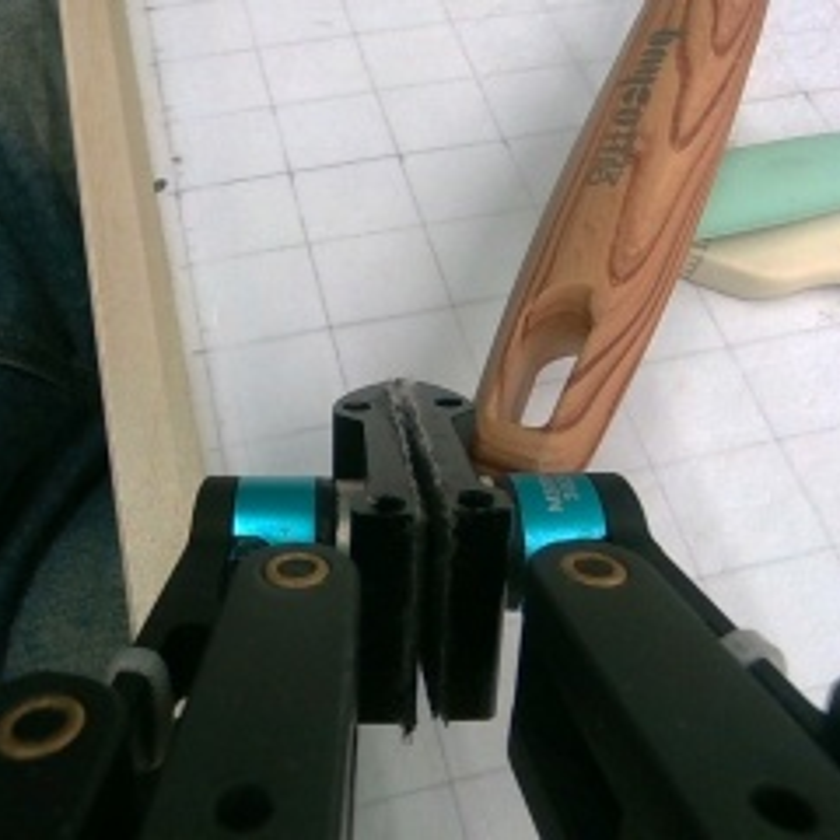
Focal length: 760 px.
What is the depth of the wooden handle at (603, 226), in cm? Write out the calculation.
True size ~ 2.2 cm
Edges: (549, 203), (684, 260)
Apparent size = sqrt((684 - 549)**2 + (260 - 203)**2) = 147 px
Distance = focal length * true size / apparent size = 760 * 2.2 / 147 = 11.4 cm
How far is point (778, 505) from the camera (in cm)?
12.7
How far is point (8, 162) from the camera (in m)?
0.268
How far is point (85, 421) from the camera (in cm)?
23.9
